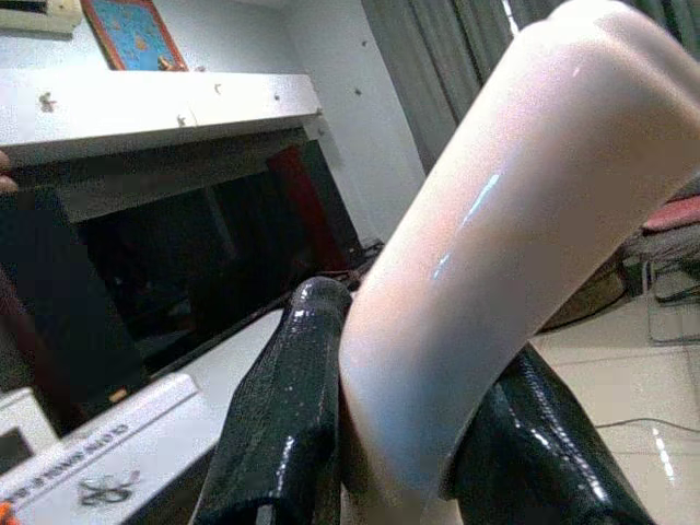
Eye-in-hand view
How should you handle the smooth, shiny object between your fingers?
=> Keep a firm, steady grip on it, since its glossy surface could slip.
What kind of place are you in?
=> An indoor room with a tiled floor
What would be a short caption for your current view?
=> Gripper holding a glossy pale object indoors
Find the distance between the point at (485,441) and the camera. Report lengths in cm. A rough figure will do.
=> 6
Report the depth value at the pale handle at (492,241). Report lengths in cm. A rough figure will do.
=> 6
